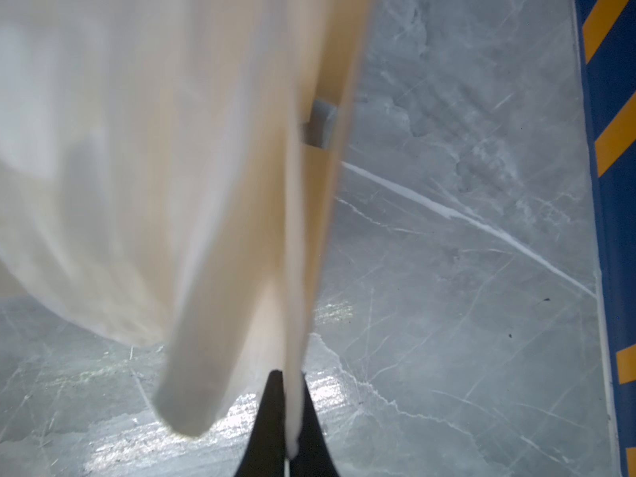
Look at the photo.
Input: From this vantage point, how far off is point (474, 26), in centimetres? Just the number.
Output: 16
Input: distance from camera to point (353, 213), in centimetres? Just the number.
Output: 15
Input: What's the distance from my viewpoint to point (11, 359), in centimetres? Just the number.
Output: 12
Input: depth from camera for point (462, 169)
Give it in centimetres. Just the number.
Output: 16
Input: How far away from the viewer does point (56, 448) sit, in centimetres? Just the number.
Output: 13
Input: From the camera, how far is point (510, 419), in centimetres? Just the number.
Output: 19
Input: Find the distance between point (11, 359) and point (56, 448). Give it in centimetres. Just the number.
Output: 5
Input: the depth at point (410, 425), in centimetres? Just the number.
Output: 17
